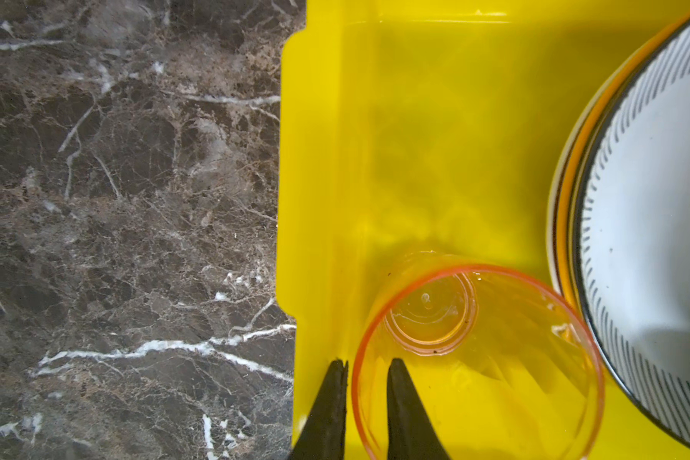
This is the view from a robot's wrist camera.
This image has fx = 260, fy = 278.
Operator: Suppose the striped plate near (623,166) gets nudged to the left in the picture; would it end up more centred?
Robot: Yes
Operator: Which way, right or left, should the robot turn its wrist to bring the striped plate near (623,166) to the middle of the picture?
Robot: Right
